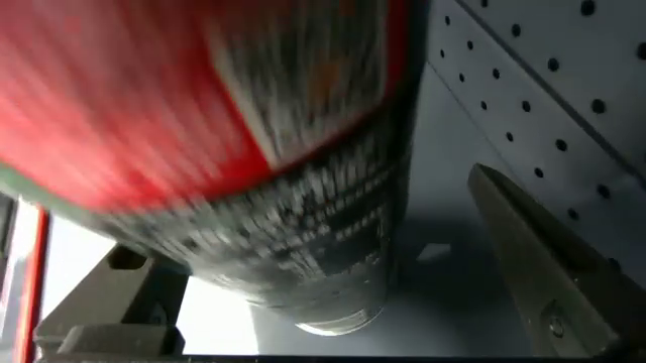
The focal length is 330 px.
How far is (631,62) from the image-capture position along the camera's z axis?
0.353ft

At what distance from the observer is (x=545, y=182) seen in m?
0.168

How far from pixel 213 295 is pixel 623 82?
8.21 inches

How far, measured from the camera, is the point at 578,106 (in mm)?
133

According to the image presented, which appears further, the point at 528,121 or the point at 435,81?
the point at 435,81

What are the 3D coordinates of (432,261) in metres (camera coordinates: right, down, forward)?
(0.059, 0.043, 0.178)

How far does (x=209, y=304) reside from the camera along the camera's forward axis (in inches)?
7.37

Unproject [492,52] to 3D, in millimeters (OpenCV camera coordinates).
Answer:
(87, -67, 169)

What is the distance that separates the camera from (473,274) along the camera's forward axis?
17.0 centimetres

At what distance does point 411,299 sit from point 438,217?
4.9 cm

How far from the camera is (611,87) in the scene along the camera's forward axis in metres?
0.117

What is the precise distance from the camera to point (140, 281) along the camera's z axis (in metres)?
0.073

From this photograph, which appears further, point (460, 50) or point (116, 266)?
point (460, 50)

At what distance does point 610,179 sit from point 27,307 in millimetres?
316

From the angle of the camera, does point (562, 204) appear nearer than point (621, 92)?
No

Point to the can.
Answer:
(302, 202)

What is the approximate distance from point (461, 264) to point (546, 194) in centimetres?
5.7

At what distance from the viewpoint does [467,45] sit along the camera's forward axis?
0.608 ft
